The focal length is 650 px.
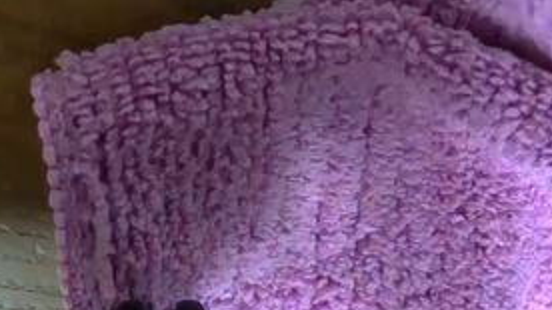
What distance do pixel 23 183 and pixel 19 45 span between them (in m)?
0.02

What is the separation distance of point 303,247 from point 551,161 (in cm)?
4.8

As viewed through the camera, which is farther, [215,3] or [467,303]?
[467,303]

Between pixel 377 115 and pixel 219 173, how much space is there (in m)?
0.03

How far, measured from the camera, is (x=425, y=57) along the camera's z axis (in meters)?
0.12

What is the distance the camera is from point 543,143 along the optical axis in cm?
12.6

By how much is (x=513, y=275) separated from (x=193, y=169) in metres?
0.07

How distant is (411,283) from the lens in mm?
131

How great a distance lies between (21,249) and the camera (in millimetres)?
104

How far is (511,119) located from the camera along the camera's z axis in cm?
12.3

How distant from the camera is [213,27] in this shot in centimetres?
10.2

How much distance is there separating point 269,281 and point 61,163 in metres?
0.04

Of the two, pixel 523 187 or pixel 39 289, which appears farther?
pixel 523 187

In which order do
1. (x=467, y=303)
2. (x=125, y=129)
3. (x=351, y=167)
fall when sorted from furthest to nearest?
(x=467, y=303) → (x=351, y=167) → (x=125, y=129)

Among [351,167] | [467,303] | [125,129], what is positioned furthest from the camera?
[467,303]

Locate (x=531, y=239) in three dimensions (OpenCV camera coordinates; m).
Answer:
(0.048, 0.016, 0.139)

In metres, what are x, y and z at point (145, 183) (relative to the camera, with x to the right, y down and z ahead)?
(-0.021, 0.004, 0.102)

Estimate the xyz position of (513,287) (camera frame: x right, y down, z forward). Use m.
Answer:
(0.046, 0.026, 0.142)

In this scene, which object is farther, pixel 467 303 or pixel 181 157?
pixel 467 303

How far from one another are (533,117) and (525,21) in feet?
0.06

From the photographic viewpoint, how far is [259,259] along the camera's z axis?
117mm

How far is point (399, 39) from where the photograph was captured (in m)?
0.11

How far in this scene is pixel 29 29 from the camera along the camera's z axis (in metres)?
0.09
